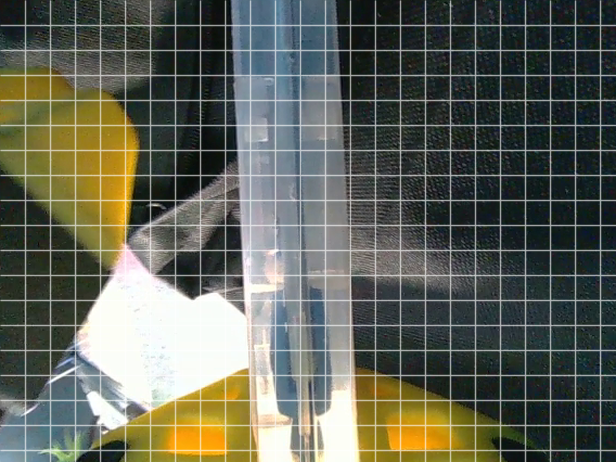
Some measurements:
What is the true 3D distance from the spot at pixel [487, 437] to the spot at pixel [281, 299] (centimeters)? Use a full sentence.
The distance separating the spot at pixel [487, 437] and the spot at pixel [281, 299] is roughly 4 centimeters.

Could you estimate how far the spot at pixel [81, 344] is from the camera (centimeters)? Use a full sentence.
The camera is separated from the spot at pixel [81, 344] by 64 centimeters.

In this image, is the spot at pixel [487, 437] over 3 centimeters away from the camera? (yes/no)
Yes

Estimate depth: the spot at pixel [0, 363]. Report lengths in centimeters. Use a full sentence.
From the viewpoint of this photo, the spot at pixel [0, 363] is 8 centimeters away.

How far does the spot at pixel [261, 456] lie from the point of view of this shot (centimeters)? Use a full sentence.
Relative to the camera, the spot at pixel [261, 456] sits at a depth of 6 centimeters.

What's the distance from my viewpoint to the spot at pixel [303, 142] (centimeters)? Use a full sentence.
In this image, the depth of the spot at pixel [303, 142] is roughly 7 centimeters.

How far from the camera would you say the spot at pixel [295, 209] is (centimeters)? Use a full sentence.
Relative to the camera, the spot at pixel [295, 209] sits at a depth of 7 centimeters.

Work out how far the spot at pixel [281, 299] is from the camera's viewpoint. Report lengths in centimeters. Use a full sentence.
Along the camera's viewing axis, the spot at pixel [281, 299] is 7 centimeters out.

